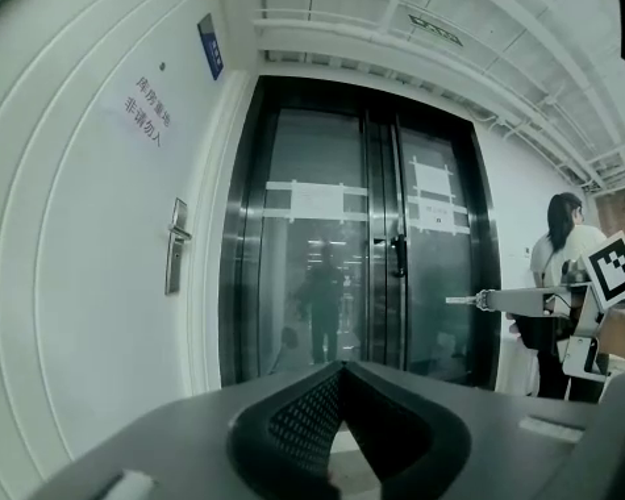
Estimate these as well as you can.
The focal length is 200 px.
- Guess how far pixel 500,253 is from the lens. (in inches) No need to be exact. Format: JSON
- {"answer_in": 43}
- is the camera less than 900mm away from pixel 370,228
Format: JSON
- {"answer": false}
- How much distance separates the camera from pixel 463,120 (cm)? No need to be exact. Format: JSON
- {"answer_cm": 129}
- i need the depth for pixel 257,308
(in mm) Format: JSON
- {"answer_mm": 1090}
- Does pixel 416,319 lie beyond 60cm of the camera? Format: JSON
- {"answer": true}
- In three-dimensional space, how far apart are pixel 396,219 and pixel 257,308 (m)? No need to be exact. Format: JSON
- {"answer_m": 1.00}
